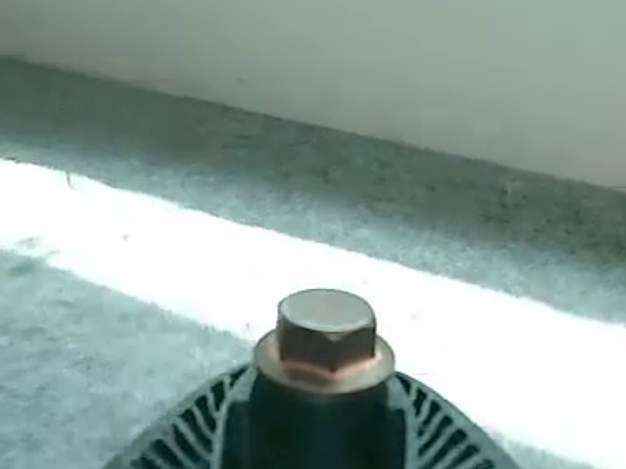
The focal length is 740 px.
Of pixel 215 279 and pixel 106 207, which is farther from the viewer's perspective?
pixel 106 207

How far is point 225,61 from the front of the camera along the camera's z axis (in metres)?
0.532

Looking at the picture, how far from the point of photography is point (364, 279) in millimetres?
359

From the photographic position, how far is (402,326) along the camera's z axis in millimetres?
329

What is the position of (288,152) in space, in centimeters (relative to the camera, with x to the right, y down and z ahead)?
(-1.6, -5.2, 48.0)

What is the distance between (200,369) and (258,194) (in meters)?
0.149

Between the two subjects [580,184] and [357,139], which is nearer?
[580,184]

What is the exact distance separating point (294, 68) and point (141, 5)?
0.412 feet

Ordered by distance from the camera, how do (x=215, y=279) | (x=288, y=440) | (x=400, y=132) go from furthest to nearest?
(x=400, y=132)
(x=215, y=279)
(x=288, y=440)

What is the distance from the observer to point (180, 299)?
345 millimetres

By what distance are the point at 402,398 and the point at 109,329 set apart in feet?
0.773

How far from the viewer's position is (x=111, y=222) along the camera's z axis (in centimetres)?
40.4

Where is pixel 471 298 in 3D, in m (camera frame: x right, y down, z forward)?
(0.075, 0.030, 0.348)

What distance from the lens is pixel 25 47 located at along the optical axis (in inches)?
24.14

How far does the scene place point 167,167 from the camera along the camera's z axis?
1.507ft

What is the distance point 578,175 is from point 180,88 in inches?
11.51

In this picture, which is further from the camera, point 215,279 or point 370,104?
point 370,104

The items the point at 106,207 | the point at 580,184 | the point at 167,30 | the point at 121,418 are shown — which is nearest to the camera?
the point at 121,418

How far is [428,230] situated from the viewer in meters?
0.400

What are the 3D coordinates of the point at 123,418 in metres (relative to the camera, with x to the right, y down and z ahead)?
(-0.070, 0.069, 0.282)

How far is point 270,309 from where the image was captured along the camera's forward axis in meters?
0.339

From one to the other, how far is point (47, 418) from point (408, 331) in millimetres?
149

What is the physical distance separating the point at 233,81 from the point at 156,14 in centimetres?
7.3
